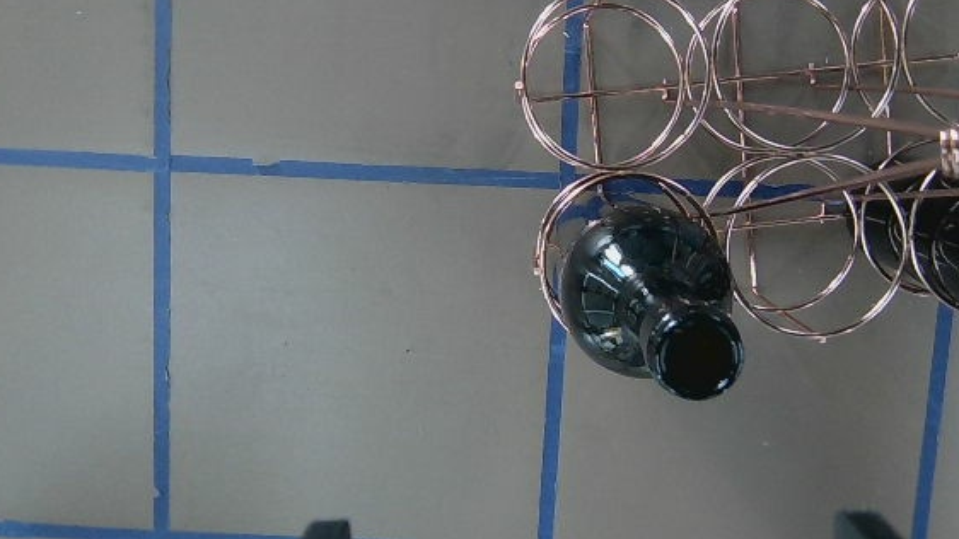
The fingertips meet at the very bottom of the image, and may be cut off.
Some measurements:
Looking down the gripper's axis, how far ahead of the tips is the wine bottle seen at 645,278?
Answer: about 5.8 inches
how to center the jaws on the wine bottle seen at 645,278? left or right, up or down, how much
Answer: 1.3 inches to the right, then 1.2 inches up
